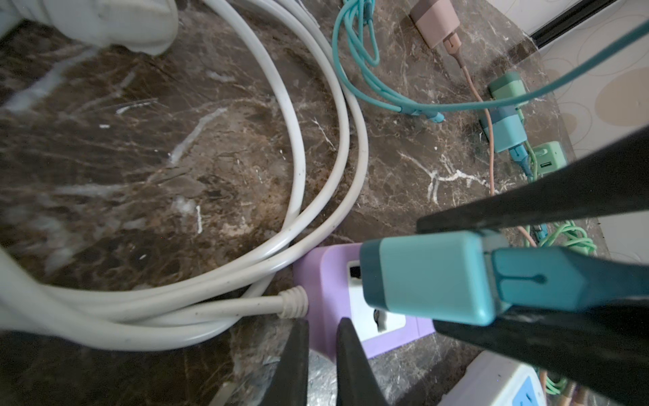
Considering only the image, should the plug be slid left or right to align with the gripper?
left
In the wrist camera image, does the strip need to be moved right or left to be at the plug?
right
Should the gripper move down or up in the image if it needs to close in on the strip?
up
